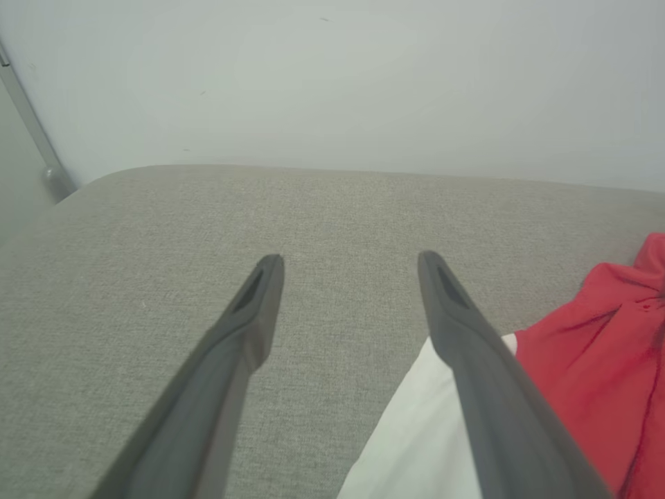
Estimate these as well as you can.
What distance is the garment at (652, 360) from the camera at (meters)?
0.195
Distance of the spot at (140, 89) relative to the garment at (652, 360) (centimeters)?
77.6
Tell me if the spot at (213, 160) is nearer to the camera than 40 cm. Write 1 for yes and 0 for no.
0
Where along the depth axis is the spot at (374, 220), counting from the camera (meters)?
0.357
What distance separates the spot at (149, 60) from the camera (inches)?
22.8
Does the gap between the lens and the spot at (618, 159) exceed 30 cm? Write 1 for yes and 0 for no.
1
